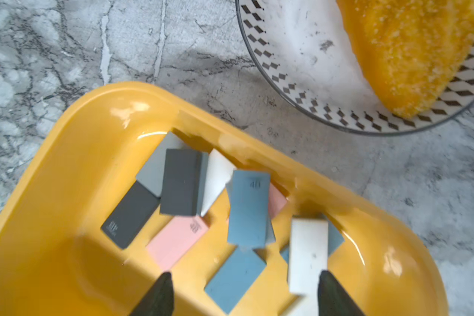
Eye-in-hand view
I need the approach-axis distance from the fingertips to the white eraser located at (309, 230). Use a full sentence.
Answer:
The white eraser located at (309, 230) lies ahead of the gripper tips, along the gripper axis, by 68 mm.
Give the horizontal offset in the image from the fingertips to the black eraser located at (134, 210). Use a full sentence.
Answer:
The lateral shift required before the jaws line up with the black eraser located at (134, 210) is 90 mm to the left.
If the hand keeps moving straight where it points, how far until the fingertips are level with the black eraser located at (134, 210)? Use a full sentence.
Answer:
The gripper's remaining advance to be level with the black eraser located at (134, 210) is 93 mm.
Is the blue eraser located at (226, 288) rightward of where the gripper currently is?
Answer:
No
How much reach is still needed along the approach axis to get level with the blue eraser located at (226, 288)? Use a full sentence.
Answer:
In the gripper's forward direction, the gap from the tips to the blue eraser located at (226, 288) measures 60 mm.
left/right distance from the fingertips to the white eraser located at (309, 230)
Use a full sentence.
Answer:
The arm's lateral step to align the jaws with the white eraser located at (309, 230) is 42 mm to the right.
